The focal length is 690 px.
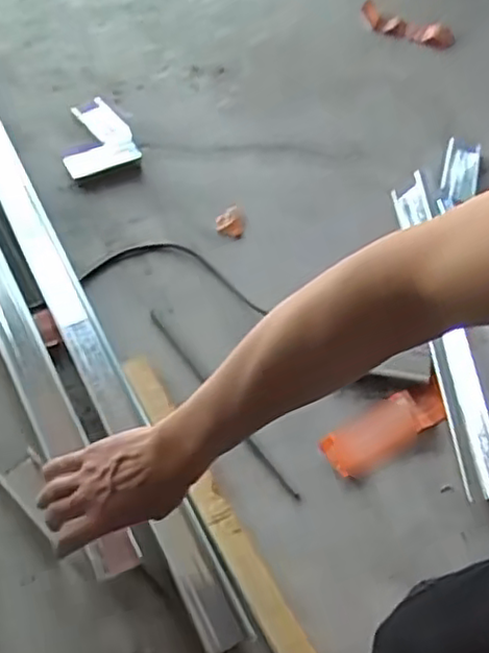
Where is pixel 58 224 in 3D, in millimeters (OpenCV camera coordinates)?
(-260, -140, 964)

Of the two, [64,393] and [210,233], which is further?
[210,233]

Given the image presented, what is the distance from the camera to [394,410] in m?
0.779

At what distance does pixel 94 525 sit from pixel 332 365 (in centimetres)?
26.6

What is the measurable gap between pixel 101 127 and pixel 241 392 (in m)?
0.704

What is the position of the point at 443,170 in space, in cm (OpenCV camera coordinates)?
(28.9, -22.5, 103.9)

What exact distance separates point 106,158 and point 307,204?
303 millimetres

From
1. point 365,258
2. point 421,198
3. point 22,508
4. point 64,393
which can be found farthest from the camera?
point 421,198

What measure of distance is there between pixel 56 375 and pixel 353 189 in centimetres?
52.0

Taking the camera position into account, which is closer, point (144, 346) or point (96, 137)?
point (144, 346)

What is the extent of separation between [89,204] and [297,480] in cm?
50.7

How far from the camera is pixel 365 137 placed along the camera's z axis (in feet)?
3.561

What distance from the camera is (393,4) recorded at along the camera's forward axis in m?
1.305

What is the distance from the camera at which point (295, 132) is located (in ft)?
3.571

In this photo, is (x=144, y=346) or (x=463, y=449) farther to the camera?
(x=144, y=346)

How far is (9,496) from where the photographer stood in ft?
2.315

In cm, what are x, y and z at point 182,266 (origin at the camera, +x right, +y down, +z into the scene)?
(-8.4, -7.9, 93.5)

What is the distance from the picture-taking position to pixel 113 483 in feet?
1.928

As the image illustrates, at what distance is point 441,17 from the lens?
1.290m

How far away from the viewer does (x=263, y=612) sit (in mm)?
647

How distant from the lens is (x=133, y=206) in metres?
0.975

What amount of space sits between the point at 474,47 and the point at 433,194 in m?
0.383

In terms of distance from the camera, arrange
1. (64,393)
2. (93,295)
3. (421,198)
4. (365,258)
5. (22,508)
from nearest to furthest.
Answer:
(365,258), (22,508), (64,393), (93,295), (421,198)
